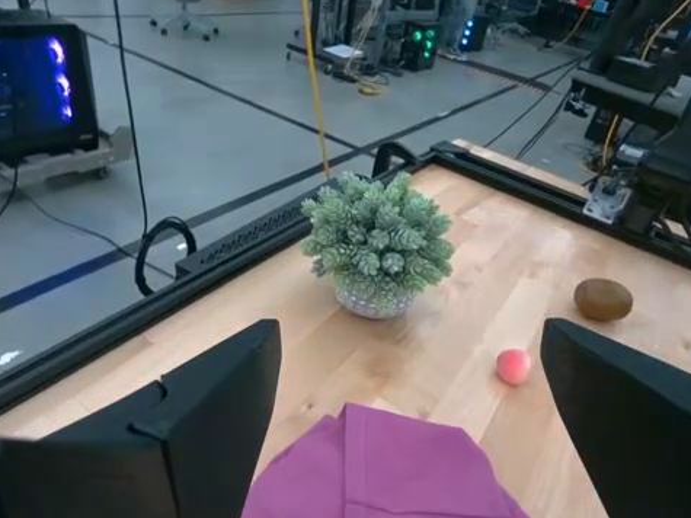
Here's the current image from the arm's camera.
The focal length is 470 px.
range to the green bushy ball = 43 centimetres
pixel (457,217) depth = 72 centimetres
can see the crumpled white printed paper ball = 0
